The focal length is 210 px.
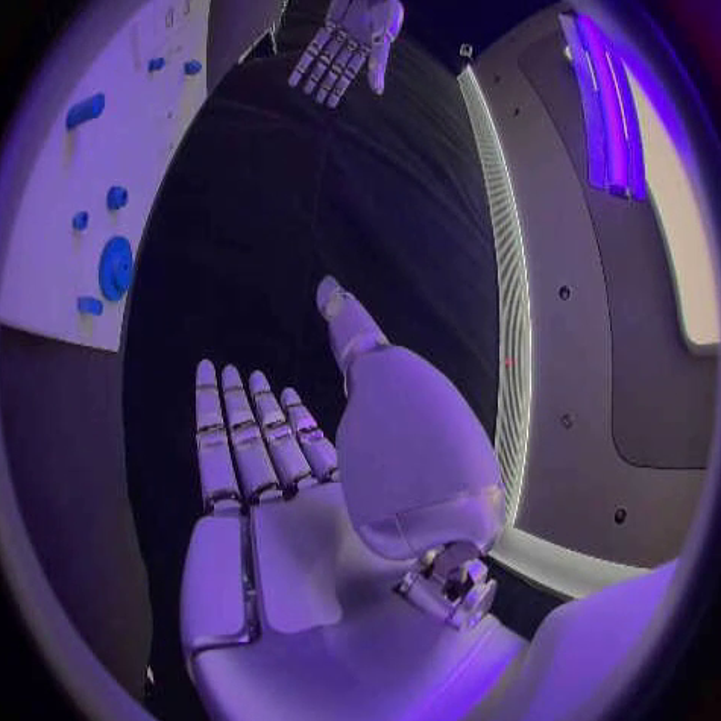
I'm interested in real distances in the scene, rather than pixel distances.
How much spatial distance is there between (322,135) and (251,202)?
17.52 inches

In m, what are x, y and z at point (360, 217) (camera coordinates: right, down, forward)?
(0.002, -0.470, 0.762)

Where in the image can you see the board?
[87, 178]

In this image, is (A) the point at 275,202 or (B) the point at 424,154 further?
(B) the point at 424,154

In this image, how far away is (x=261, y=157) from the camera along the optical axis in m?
0.55

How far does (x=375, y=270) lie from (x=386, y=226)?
198mm

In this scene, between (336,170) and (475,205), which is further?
(475,205)

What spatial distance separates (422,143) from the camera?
1.00 m

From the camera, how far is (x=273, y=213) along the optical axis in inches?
22.98

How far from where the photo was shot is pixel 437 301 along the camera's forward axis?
0.94 metres

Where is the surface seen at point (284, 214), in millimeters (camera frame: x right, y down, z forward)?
(-259, -403, 604)

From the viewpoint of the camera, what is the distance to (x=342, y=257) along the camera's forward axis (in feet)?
2.35

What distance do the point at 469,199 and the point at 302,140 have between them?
46.45 inches

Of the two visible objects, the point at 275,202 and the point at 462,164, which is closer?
the point at 275,202

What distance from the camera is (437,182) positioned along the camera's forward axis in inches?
40.58

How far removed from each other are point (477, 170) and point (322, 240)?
161.8 centimetres

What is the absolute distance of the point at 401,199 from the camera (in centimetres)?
88.3

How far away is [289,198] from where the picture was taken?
2.001 feet
